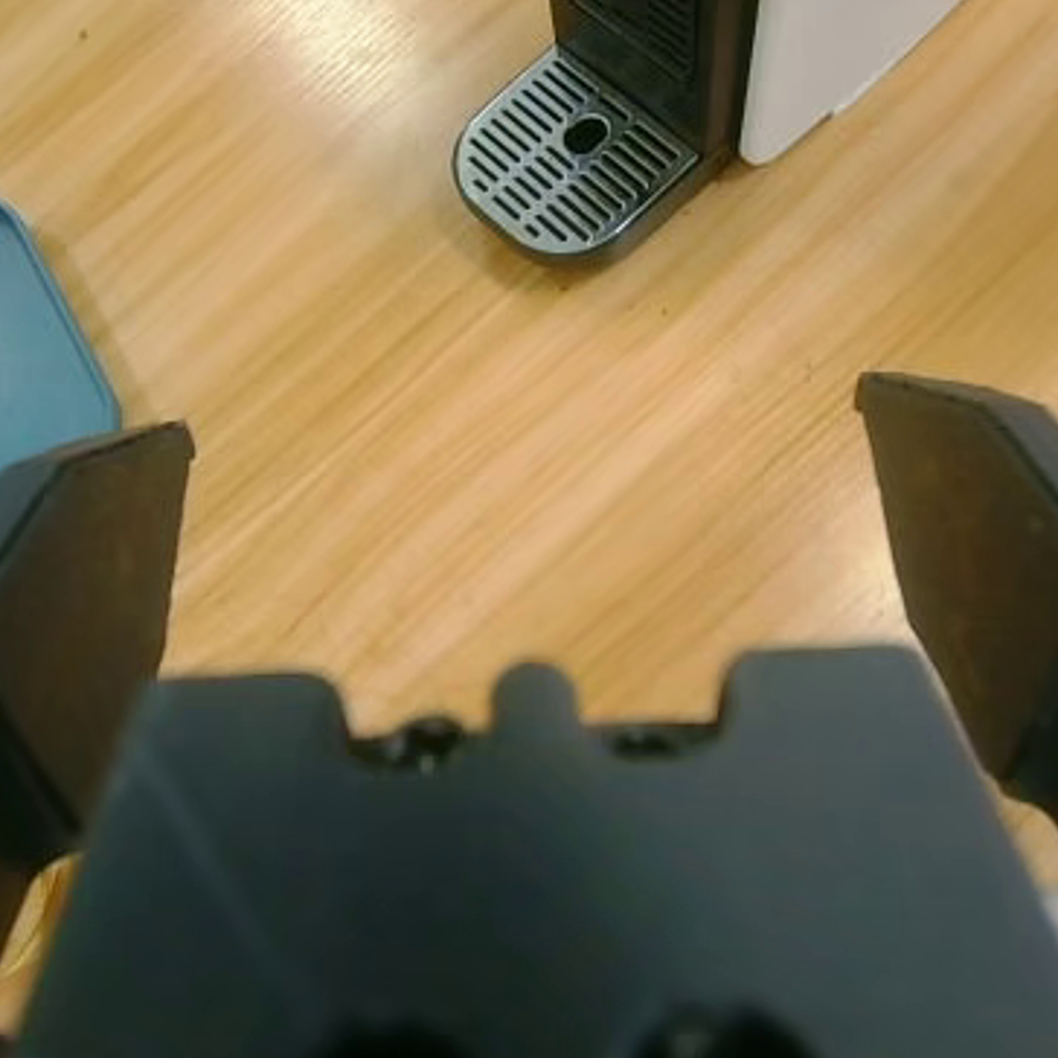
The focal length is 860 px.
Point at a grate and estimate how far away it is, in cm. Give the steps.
Location: (562, 161)
Edges: (504, 235), (623, 96)
Size in pixels = √((623 − 504)² + (235 − 96)²) = 183 px
True size ≈ 7.6 cm
Distance from the camera = focal length × true size / size in pixels = 860 × 7.6 / 183 = 35.7 cm
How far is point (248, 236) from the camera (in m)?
0.38
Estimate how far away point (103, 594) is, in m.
0.10
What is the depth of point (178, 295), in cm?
38.0
